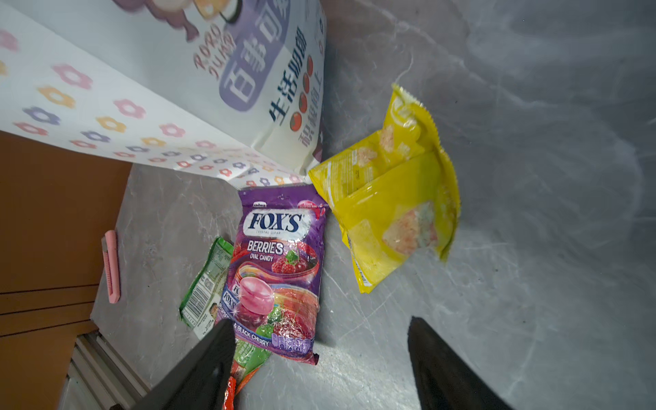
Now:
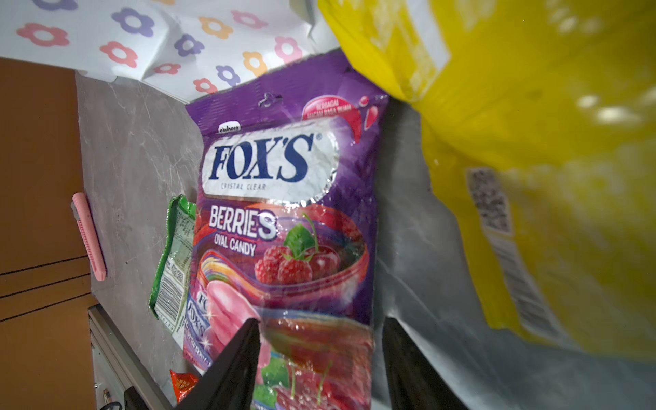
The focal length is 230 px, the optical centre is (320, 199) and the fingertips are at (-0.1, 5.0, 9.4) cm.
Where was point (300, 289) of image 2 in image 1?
[290, 276]
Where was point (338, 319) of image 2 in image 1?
[304, 289]
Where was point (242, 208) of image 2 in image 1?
[267, 241]
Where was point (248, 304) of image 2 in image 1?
[265, 284]
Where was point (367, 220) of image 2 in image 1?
[319, 250]
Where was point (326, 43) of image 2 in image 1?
[309, 180]
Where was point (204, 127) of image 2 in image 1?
[245, 202]
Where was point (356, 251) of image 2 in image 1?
[314, 262]
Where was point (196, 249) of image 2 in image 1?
[235, 263]
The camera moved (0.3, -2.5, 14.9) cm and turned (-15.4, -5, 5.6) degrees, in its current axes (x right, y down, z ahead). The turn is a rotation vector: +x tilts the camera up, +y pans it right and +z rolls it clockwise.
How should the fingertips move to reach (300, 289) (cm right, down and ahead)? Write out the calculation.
Match in image 1: (290, 276)
Lens distortion: small, but non-square pixels can throw off triangulation
Depth ≈ 9.4 cm
Right of the camera ≈ -0.8 cm
Down from the camera ≈ 3.5 cm
Offset = (right, down, depth) − fingertips = (-0.8, 3.5, 9.4) − (-0.1, 5.0, 9.4) = (-0.7, -1.5, 0.0) cm
Between the fingers? maybe
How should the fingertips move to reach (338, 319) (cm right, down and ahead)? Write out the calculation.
Match in image 1: (304, 289)
Lens distortion: small
Corrected for the turn = (304, 289) rotated by (15.4, 5, -5.6) degrees = (330, 223)
Disparity in y = 223 − 319 = -96 px
Pixels from centre = 223 − 199 = 24 px
Depth = (focal length × move down − pixels from centre × move ahead) / disparity = (230 × (-2.5) − 24 × 14.9) / (-96) = (-575 − 357.6) / (-96) = -932.6 / (-96) = 9.7 cm
Right of the camera ≈ 0.8 cm
Down from the camera ≈ 4.8 cm
Offset = (right, down, depth) − fingertips = (0.8, 4.8, 9.7) − (-0.1, 5.0, 9.4) = (0.9, -0.2, 0.3) cm
Between the fingers? yes
